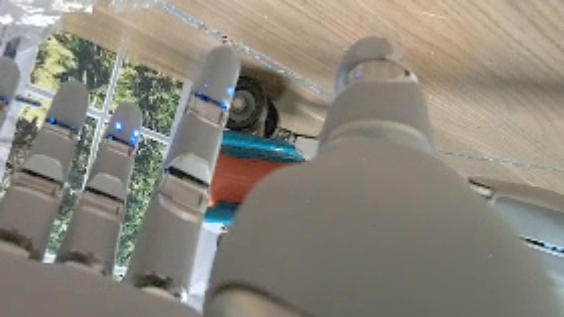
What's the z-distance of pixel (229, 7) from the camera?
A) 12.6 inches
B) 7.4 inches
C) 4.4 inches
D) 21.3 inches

A)

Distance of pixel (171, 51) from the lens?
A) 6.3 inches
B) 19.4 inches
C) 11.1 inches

B)

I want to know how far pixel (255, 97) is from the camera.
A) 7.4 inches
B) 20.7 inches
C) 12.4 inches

B)

